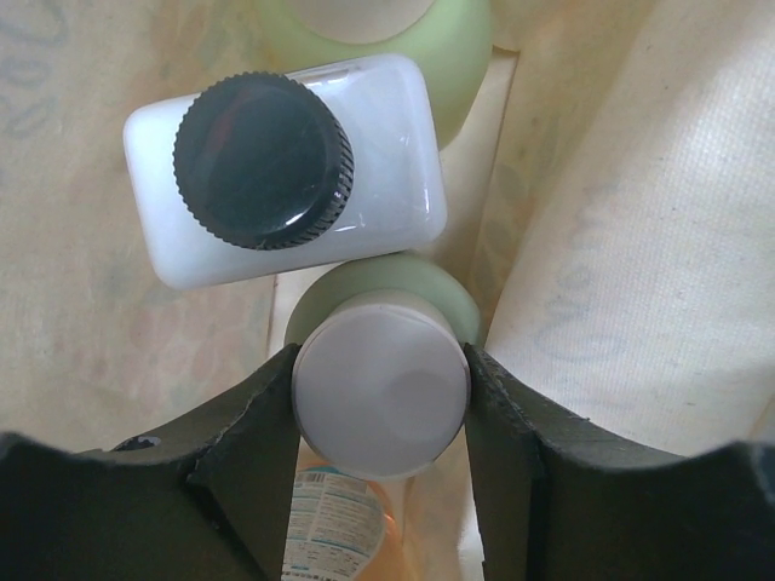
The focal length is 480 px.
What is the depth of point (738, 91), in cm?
8.2
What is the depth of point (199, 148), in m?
0.09
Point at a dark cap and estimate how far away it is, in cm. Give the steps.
Location: (262, 162)
Opposite edges: (173, 160), (352, 160)
Span in the image = 352 - 173 = 179 px
True span: about 3.6 cm
Depth = focal length * true span / span in the image = 480 * 3.6 / 179 = 9.7 cm
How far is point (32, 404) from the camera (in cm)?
12.5
